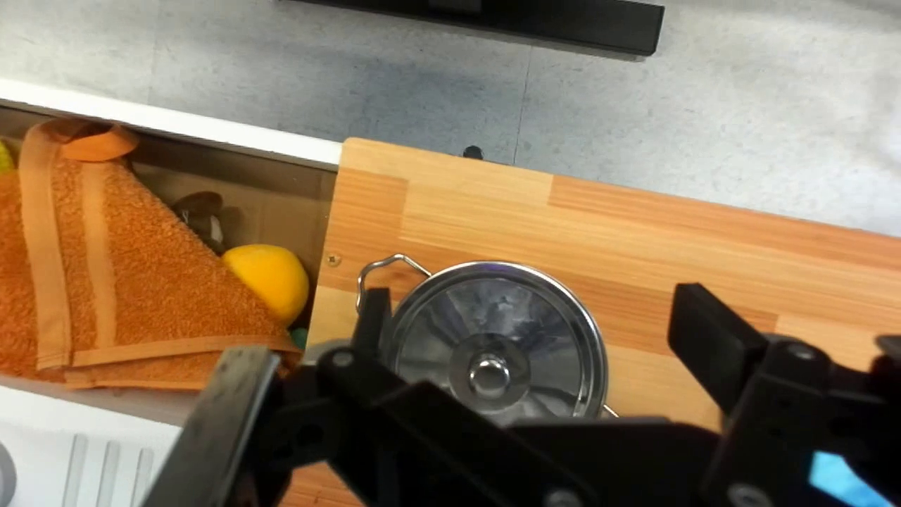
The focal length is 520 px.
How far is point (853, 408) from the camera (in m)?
0.105
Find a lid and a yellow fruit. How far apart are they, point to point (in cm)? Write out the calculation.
Lid: pixel (495, 335), depth ≈ 23.2 cm
Yellow fruit: pixel (264, 265), depth ≈ 32.4 cm
Difference in the image plane ≈ 14.0 cm
Depth difference = 32.4 - 23.2 = 9.2 cm
Distance = √(difference in the image plane² + depth difference²) = √(14.0² + 9.2²) = 16.8 cm
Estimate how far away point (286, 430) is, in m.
0.100
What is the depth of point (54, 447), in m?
0.286
